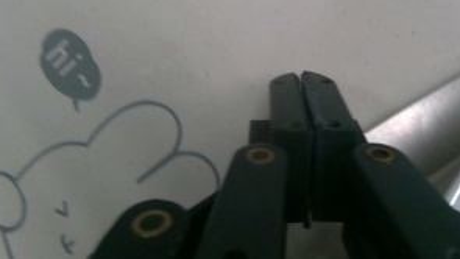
(1) Tell me if the speech bubble near <69, 67> would slide into a 3 centimetres opening without touching the sides. Return a boolean.
Solution: true
